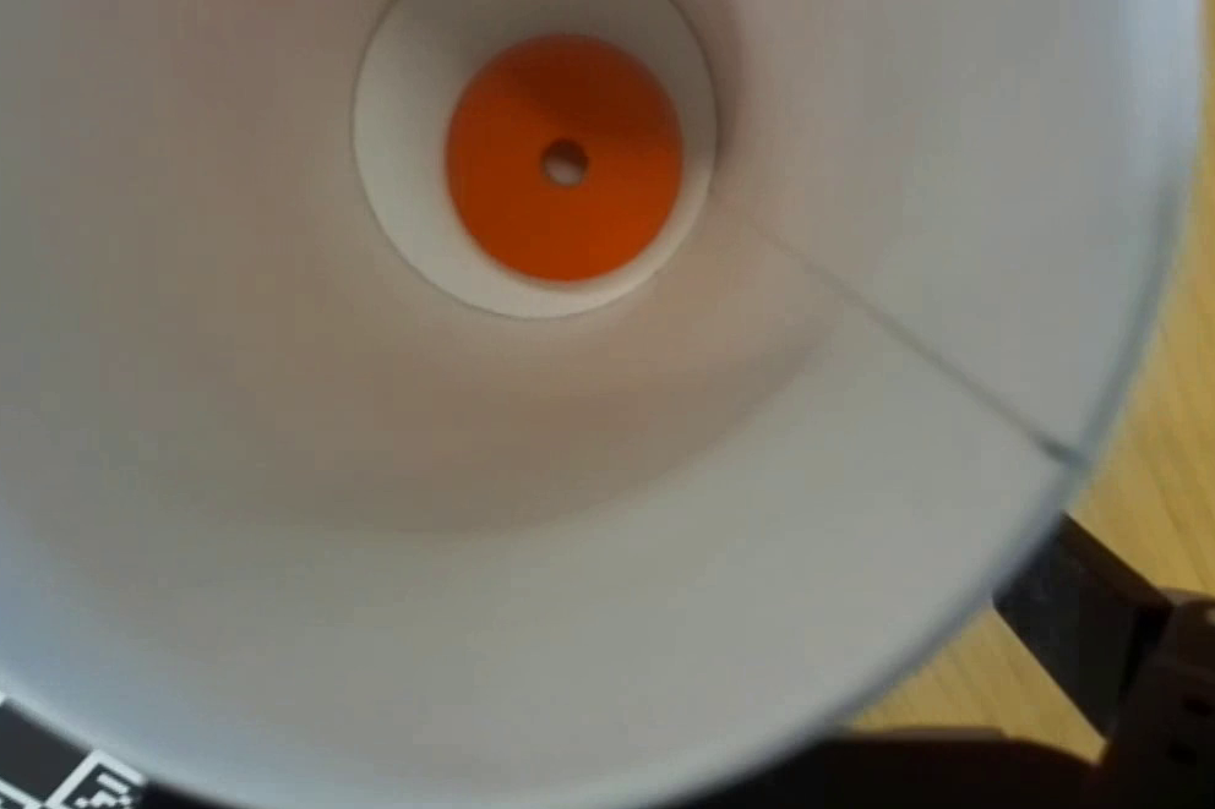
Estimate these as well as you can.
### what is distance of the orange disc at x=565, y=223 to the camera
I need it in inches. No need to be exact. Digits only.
6

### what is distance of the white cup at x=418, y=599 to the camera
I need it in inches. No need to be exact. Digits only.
3

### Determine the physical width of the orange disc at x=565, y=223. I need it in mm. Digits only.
38

